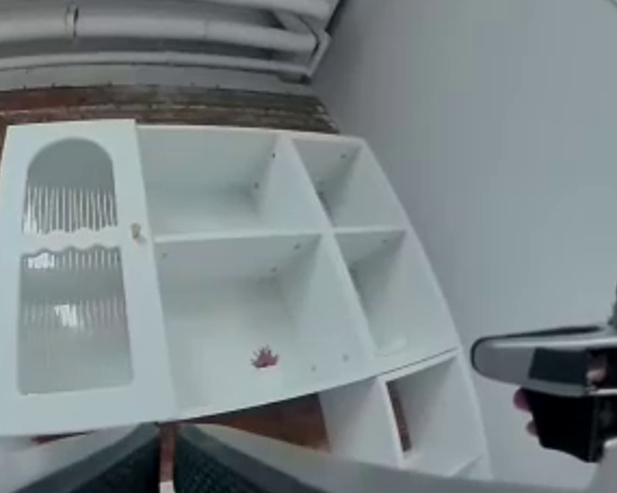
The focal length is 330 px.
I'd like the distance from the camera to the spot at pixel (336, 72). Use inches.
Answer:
~65.5 inches.
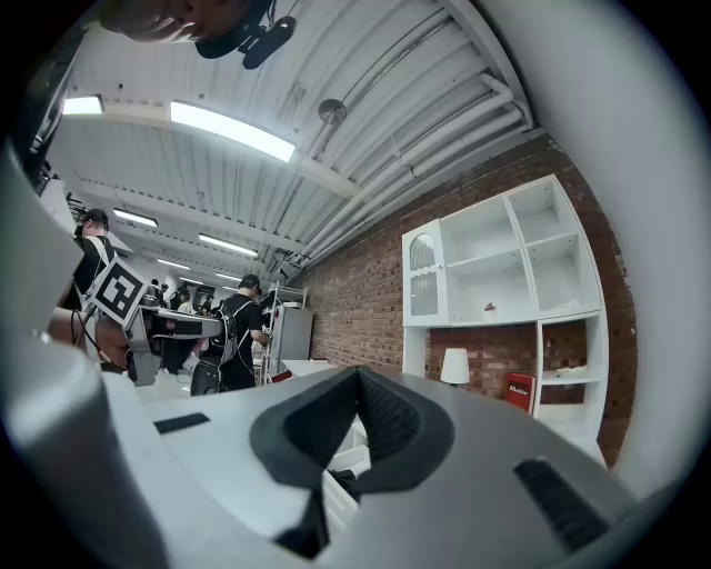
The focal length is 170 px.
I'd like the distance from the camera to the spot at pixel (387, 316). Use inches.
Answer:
~62.9 inches.
